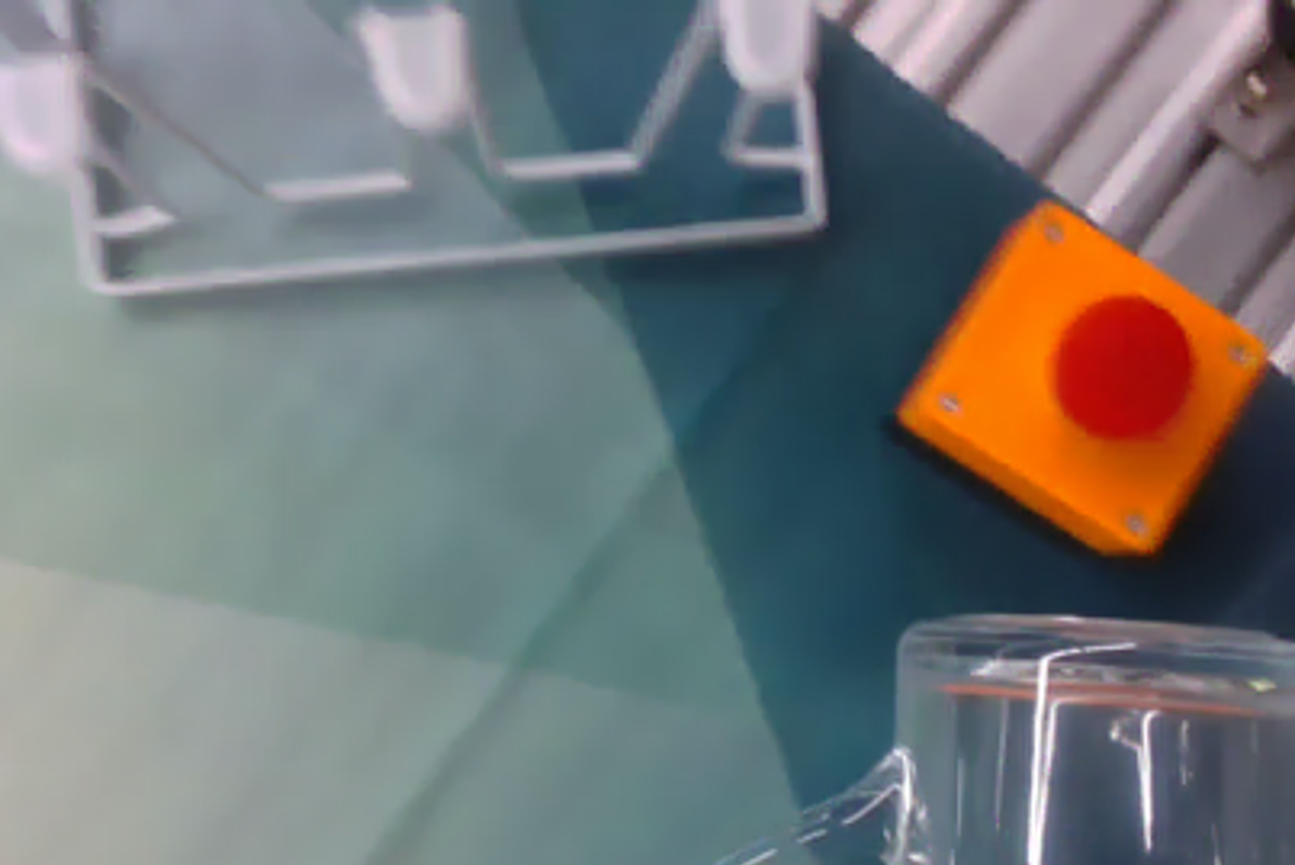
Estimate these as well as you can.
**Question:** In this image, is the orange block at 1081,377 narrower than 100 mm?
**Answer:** Yes.

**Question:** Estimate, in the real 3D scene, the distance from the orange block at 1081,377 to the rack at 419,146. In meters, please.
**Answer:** Around 0.234 m.

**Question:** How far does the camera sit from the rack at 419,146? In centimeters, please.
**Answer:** Around 49.5 cm.

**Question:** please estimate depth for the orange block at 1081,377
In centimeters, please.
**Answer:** Around 44.1 cm.

